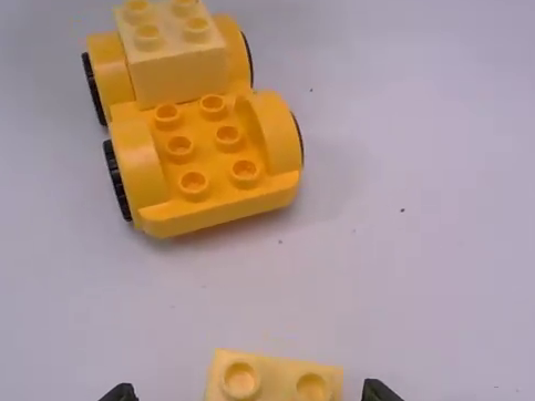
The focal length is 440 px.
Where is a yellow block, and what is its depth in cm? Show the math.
Location: (219, 157)
Edges: (121, 175), (298, 134)
Apparent size = √((298 - 121)² + (175 - 134)²) = 182 px
Actual size ≈ 5.4 cm
Distance = focal length · actual size / apparent size = 440 · 5.4 / 182 = 13.1 cm
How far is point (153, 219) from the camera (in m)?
0.124
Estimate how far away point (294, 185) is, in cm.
13.4
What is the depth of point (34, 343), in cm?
12.3
